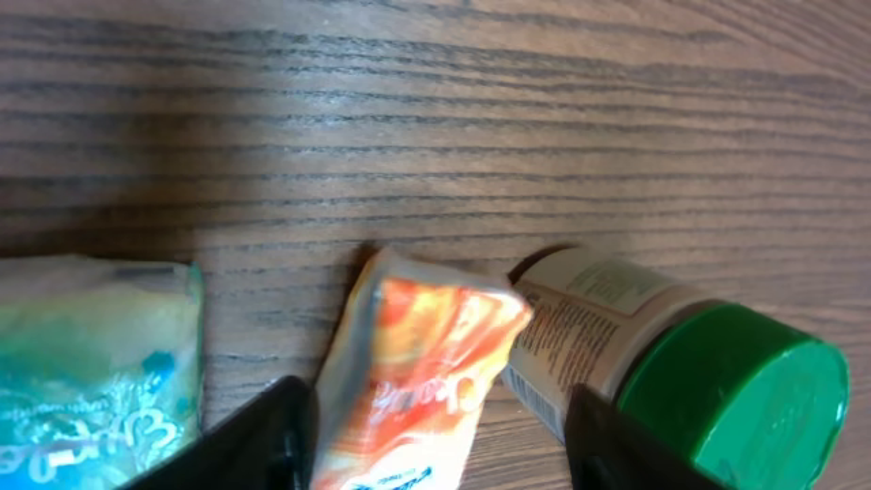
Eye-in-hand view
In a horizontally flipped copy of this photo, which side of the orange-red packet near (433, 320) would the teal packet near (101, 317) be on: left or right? Right
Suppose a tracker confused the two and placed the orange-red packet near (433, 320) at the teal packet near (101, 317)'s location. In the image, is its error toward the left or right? Left
